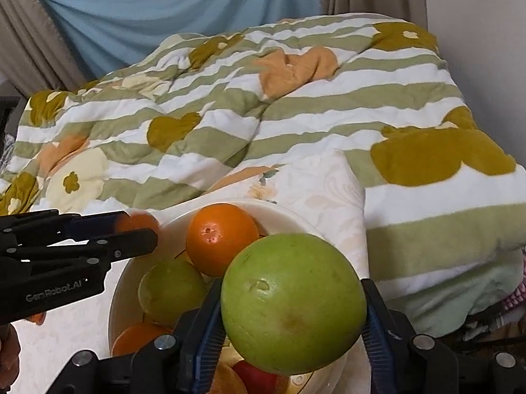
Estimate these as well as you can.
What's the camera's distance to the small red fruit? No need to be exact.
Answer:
17 cm, roughly.
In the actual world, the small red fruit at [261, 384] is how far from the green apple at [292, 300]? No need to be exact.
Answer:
Close to 12 cm.
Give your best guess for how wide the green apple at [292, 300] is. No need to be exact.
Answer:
I'd estimate 5 cm.
